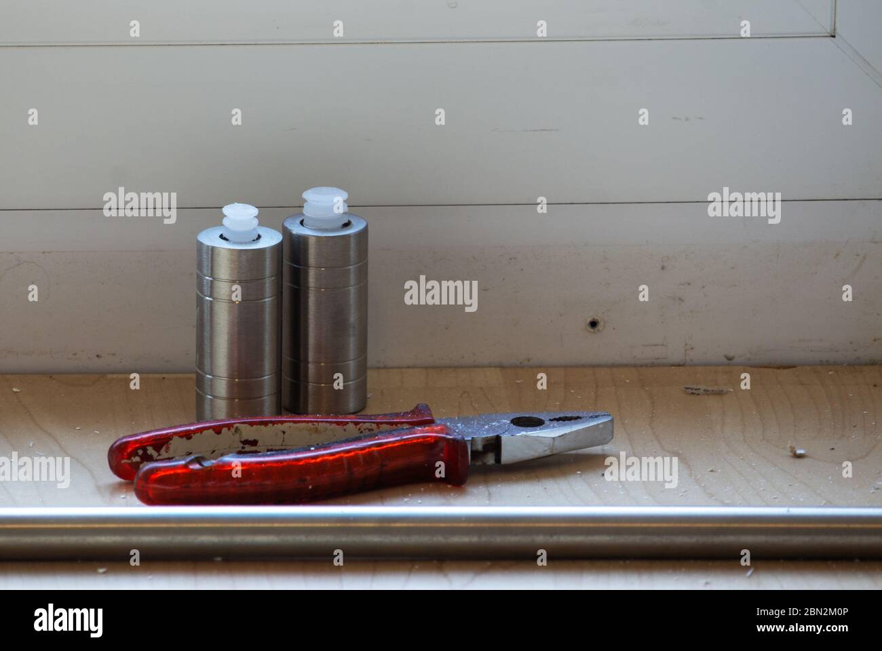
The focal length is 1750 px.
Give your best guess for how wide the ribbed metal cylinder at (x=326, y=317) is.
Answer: ~31 millimetres
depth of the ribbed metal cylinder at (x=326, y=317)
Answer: ~656 millimetres
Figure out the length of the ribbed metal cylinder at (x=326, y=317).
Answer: ~68 millimetres
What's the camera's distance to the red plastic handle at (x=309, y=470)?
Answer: ~581 millimetres
